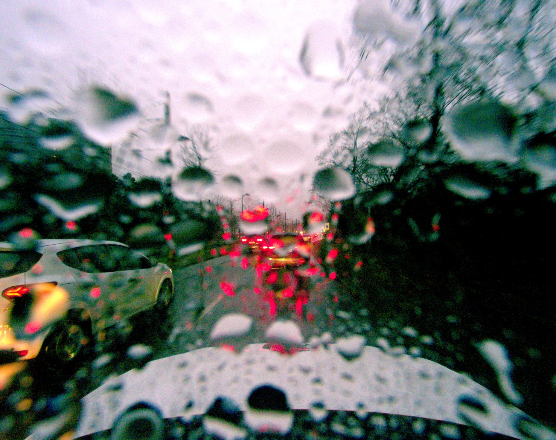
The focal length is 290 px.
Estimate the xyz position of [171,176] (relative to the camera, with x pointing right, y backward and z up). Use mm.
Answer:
(-5296, -14681, 2133)

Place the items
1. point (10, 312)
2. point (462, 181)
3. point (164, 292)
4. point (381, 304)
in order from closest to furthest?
point (10, 312) < point (381, 304) < point (164, 292) < point (462, 181)

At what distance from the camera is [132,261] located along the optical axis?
4861mm

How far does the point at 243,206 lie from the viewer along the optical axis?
39976mm

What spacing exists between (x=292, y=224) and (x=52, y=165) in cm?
1934

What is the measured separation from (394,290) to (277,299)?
4.50 meters

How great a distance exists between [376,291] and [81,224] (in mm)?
49606

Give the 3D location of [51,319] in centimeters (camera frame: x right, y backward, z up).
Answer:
(-243, -312, -105)

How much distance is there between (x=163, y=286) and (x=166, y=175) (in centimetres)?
1030

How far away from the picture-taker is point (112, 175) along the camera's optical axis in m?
10.2

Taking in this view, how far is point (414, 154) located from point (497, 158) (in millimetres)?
4592

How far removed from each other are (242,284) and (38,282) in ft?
23.3

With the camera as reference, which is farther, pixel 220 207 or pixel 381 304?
pixel 220 207

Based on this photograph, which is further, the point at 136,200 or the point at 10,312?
the point at 136,200

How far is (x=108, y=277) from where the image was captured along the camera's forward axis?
4.25 meters

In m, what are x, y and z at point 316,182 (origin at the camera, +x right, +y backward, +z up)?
(3.89, -28.97, 3.62)

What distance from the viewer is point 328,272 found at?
11124mm

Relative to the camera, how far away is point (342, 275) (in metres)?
9.48

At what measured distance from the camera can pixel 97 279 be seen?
12.9 ft

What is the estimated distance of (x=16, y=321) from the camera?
2740 millimetres

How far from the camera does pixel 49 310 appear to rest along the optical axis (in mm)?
3089

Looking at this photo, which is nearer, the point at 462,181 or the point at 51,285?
the point at 51,285

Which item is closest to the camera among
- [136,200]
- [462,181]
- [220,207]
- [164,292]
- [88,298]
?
[88,298]
